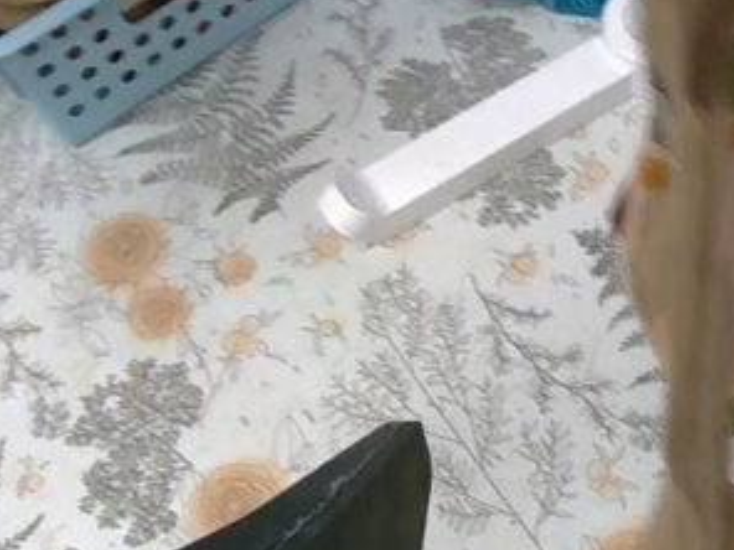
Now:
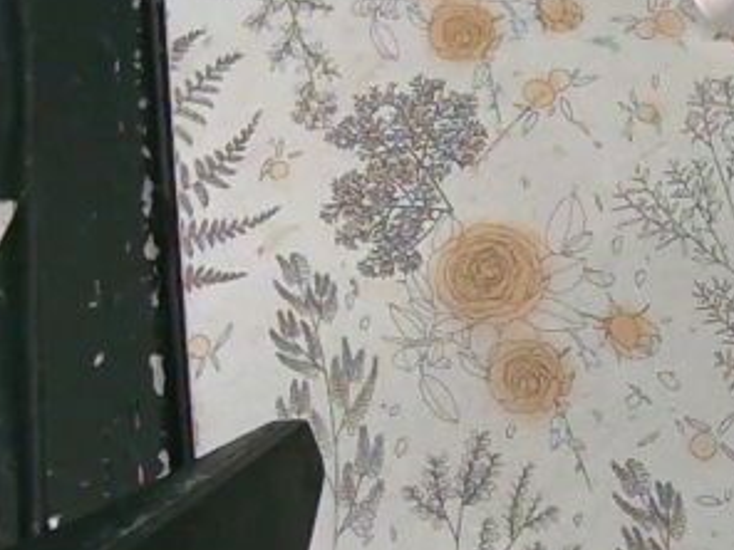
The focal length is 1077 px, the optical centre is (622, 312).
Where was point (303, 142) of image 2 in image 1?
[48, 452]
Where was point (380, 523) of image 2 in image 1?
out of view
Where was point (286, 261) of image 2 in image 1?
out of view
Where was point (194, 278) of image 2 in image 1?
out of view
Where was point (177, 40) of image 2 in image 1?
out of view
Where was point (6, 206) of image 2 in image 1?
out of view
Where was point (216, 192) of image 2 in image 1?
out of view
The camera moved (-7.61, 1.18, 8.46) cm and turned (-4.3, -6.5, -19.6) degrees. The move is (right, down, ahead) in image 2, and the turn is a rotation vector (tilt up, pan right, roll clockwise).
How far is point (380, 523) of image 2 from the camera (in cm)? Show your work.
In image 1: out of view, so can't triangulate
Depth ≈ 35.1 cm
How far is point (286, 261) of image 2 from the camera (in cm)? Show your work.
In image 1: out of view, so can't triangulate
Depth ≈ 38.7 cm
